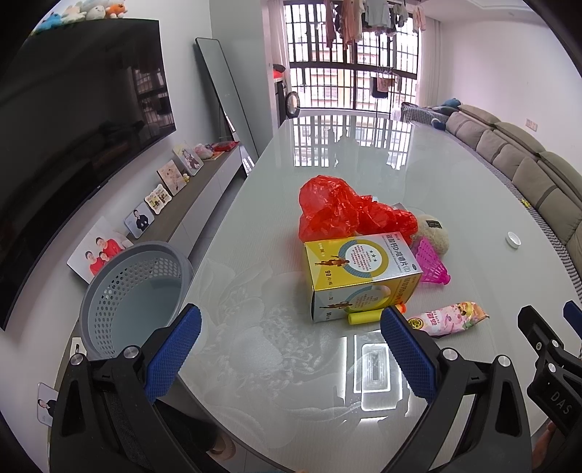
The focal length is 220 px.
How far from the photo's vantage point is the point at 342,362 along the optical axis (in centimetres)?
20.3

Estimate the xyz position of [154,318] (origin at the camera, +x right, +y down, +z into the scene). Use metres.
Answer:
(-0.350, 0.192, 0.470)

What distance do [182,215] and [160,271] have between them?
71.3cm

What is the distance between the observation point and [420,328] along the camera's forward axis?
0.197 metres

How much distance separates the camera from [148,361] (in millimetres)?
60

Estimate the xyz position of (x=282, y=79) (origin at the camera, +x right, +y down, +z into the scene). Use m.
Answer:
(-0.126, -2.443, 2.666)

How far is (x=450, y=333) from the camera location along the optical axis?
0.643 ft

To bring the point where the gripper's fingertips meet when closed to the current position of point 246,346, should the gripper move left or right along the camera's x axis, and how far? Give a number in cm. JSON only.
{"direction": "left", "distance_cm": 4.9}

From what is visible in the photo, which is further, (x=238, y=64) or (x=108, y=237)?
(x=238, y=64)

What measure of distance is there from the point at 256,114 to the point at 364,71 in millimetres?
2449

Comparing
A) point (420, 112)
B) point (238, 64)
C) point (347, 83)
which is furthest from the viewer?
point (347, 83)

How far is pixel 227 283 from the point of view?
285 millimetres

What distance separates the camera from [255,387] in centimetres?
18.8

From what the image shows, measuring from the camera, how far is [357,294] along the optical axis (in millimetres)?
208

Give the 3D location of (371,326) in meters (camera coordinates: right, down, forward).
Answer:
(0.091, 0.094, 0.230)

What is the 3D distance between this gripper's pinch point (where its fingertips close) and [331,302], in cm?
9.3

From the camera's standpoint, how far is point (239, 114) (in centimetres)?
190.8

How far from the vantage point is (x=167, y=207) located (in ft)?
3.637

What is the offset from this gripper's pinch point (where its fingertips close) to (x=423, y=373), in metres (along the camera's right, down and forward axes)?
(0.049, 0.013, -0.070)

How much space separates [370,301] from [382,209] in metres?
0.108

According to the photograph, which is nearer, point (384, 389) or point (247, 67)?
point (384, 389)

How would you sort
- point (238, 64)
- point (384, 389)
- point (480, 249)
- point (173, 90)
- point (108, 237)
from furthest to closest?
point (238, 64) > point (173, 90) > point (108, 237) > point (480, 249) > point (384, 389)

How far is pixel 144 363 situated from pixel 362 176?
0.516 m

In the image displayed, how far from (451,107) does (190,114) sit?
325.6cm

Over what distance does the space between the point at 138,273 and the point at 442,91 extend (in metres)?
4.449

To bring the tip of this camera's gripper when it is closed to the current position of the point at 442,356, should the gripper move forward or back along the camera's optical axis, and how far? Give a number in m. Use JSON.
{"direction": "back", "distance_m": 0.069}

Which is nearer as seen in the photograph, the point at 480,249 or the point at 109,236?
the point at 480,249
